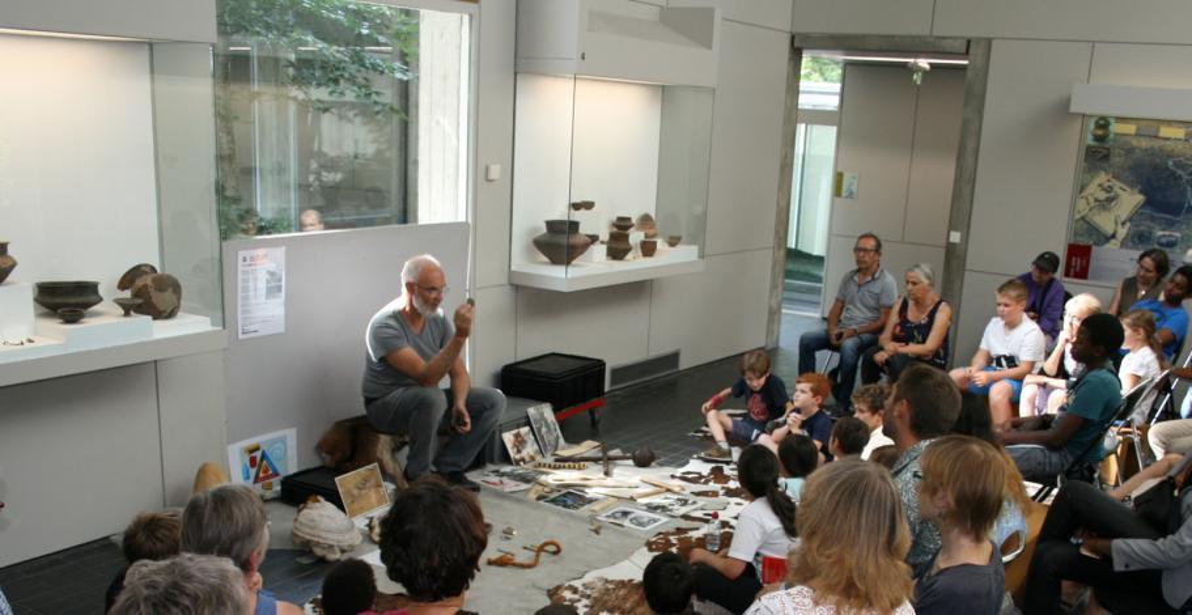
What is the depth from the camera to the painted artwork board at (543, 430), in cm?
751.6
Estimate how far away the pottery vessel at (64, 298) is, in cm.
518.4
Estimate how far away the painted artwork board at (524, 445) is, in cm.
729.3
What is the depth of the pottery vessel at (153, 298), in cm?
551.2
